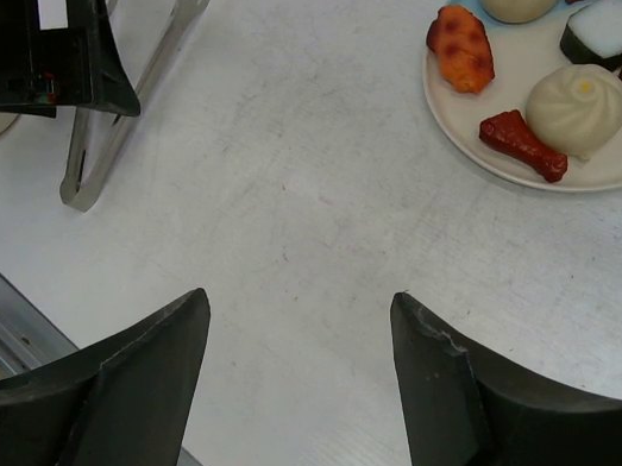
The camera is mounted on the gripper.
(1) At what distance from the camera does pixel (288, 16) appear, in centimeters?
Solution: ~42.5 centimeters
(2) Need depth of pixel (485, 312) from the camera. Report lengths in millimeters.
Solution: ~304 millimeters
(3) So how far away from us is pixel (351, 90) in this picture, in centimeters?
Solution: ~38.4 centimeters
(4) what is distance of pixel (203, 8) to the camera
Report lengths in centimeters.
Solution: ~45.5 centimeters
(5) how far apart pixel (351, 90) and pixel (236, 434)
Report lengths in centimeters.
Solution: ~27.8 centimeters
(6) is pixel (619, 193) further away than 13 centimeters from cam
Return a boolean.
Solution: True
